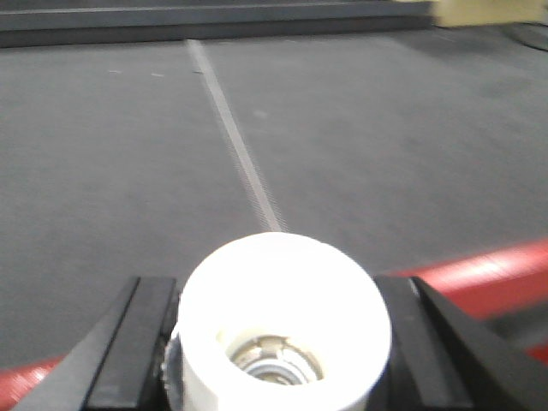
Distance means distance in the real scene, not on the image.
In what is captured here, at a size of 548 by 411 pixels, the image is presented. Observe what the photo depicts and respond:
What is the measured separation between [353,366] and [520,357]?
0.102 feet

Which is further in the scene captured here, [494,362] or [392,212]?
[392,212]

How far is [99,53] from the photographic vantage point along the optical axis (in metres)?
1.008

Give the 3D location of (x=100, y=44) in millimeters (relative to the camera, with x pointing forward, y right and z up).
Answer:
(1056, -424, 370)

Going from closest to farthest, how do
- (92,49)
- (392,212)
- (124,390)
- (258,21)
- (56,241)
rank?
(124,390) < (56,241) < (392,212) < (92,49) < (258,21)

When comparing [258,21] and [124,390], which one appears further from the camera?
[258,21]

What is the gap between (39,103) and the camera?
81.2 cm

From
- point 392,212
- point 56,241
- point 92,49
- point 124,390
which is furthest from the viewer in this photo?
point 92,49

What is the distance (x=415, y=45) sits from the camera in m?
1.244

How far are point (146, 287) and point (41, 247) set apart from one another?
1.662ft

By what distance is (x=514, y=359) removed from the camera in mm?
79

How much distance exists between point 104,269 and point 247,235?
0.183 metres

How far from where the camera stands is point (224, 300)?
10.4 cm

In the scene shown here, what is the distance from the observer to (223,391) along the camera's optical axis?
7.8cm

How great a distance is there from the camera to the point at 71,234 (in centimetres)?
56.1

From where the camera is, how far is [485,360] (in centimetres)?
7.9

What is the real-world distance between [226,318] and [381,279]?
40 mm

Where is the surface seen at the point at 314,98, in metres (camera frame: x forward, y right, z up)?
(0.920, 0.091, 0.206)

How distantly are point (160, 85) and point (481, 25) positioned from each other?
46.02 inches

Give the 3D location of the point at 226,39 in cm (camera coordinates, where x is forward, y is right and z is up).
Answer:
(115.6, -12.5, 41.8)

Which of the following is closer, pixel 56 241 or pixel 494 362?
pixel 494 362

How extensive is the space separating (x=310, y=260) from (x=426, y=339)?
0.116ft

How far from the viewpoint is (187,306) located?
0.094 metres
